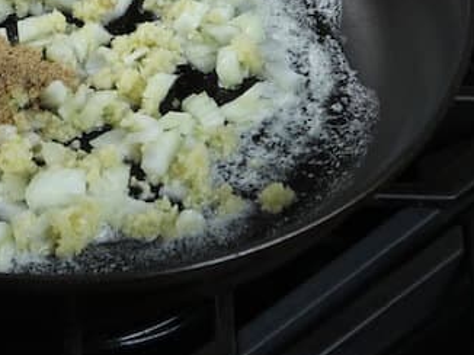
> Depth reading at the diced onion piece at (55, 188), in cm?
~63.9 cm
> Are the camera and the food in pan separated by more than 50 cm?
Yes
> Distance of the surface at (179, 213) from the lens, in cm?
~64.1 cm
> What distance is there between the diced onion piece at (55, 188) and the surface at (79, 35), in cm?
~8.1 cm
> Any idea how far the surface at (471, 296) is from the food in pan at (54, 88), in cm?
~15.9 cm
